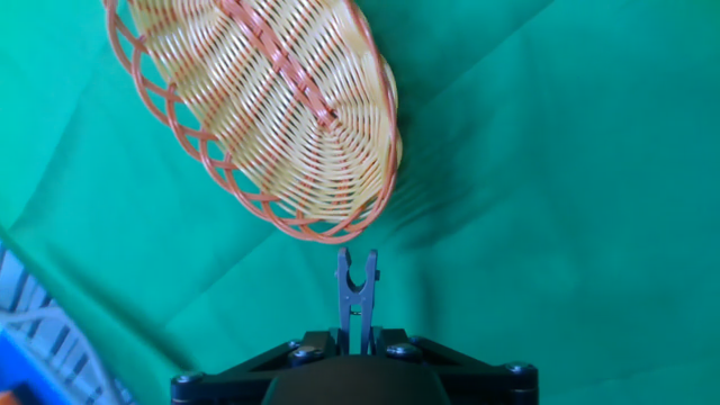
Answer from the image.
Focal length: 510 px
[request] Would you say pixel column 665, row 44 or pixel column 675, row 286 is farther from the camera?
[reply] pixel column 675, row 286
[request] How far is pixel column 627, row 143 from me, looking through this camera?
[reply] roughly 0.229 metres
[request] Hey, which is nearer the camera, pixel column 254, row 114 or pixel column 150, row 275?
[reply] pixel column 254, row 114
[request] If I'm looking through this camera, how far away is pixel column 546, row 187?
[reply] roughly 0.255 metres
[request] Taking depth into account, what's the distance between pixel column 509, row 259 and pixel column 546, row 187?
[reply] roughly 0.048 metres
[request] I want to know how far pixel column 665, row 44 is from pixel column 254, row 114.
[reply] roughly 0.218 metres
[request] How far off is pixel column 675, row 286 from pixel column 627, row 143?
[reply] roughly 0.074 metres
